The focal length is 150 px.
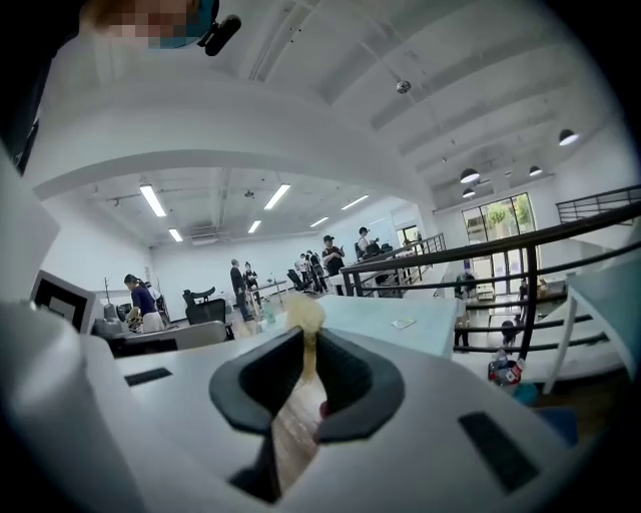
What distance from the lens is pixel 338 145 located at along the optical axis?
5.786ft

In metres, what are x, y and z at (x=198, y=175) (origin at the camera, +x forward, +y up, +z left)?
(2.331, 1.545, 2.196)

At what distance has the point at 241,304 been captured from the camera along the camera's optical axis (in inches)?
147.01

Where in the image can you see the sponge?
(303,314)

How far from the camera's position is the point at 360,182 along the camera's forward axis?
208.0 centimetres

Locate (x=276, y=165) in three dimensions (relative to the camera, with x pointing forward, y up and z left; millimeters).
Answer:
(1325, 870, 341)

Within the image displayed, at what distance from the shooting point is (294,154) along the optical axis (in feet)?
4.328

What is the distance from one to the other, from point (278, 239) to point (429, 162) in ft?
19.093

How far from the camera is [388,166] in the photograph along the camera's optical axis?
8.664 feet

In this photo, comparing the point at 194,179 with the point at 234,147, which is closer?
the point at 234,147

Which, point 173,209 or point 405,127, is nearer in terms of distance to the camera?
point 405,127

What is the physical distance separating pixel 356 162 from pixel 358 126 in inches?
48.29

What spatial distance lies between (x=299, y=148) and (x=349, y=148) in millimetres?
975

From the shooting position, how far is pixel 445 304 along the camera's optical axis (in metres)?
0.637

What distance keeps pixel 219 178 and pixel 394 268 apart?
3444mm

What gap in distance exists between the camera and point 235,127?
998mm

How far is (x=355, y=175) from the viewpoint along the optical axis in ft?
6.081

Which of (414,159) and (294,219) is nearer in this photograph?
(414,159)
